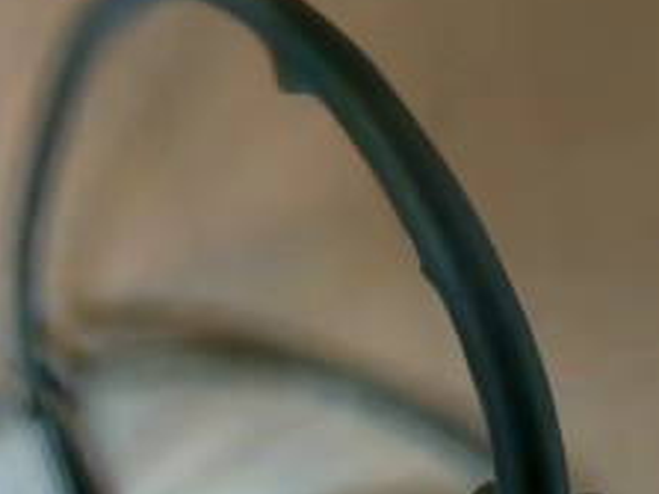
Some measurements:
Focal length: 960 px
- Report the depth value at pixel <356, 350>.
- 9.0 inches
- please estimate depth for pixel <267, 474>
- 9.3 inches
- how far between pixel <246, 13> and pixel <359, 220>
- 2.0 inches
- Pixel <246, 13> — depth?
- 8.5 inches
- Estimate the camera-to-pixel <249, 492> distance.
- 9.4 inches
